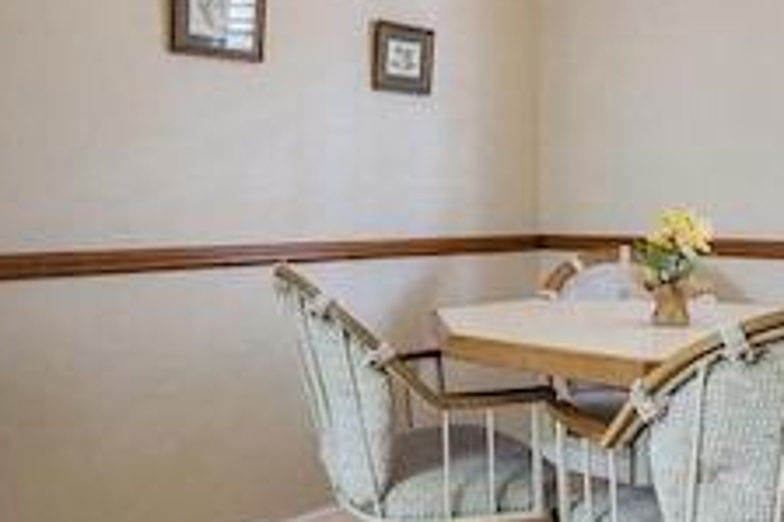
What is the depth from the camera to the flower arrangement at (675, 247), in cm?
230.9
